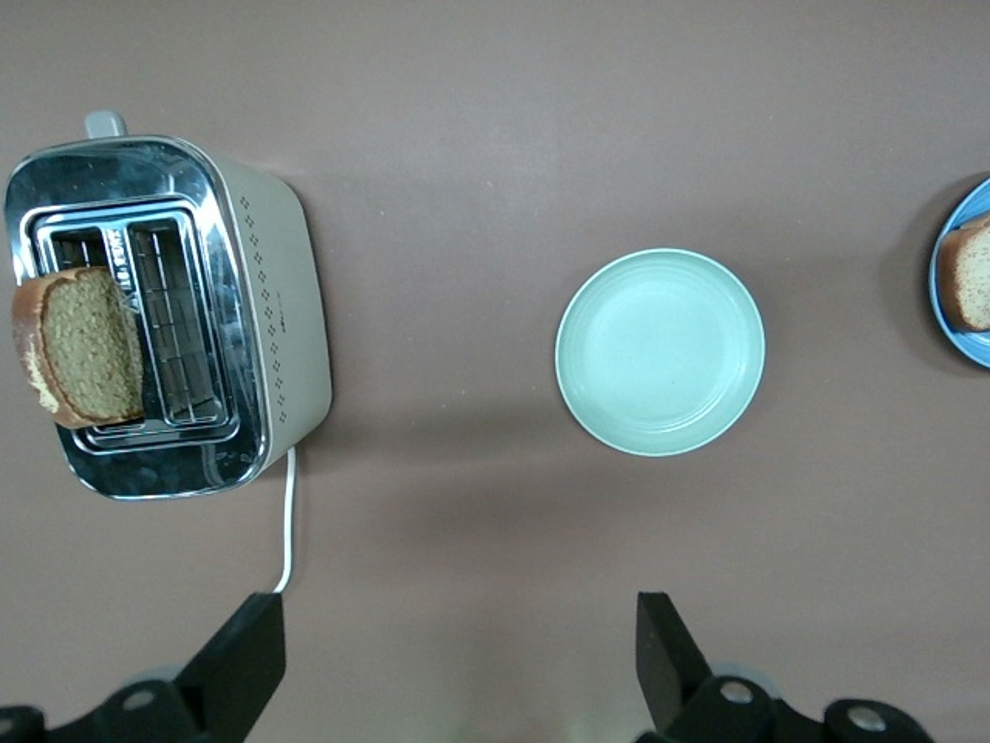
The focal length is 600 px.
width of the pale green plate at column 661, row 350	7.8 inches.
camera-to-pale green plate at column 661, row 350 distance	23.0 inches.
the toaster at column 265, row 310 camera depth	17.1 inches.
